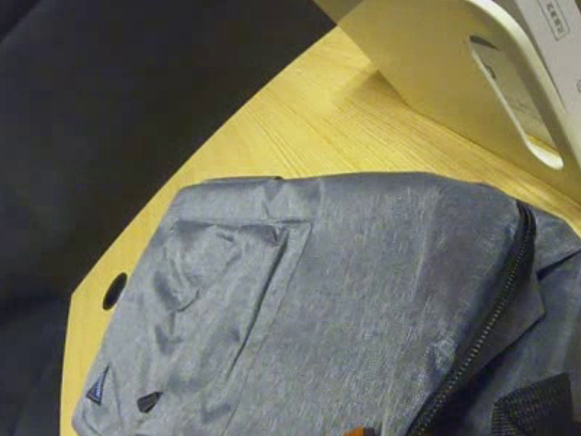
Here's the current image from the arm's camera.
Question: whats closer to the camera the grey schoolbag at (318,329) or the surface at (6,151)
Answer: the grey schoolbag at (318,329)

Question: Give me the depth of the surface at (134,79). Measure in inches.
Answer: 22.1 in

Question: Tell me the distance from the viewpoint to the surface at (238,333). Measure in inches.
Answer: 11.3 in

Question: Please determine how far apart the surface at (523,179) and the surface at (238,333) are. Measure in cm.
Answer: 20.6 cm

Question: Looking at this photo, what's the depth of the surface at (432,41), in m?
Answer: 0.194 m

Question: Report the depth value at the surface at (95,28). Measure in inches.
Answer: 19.5 in

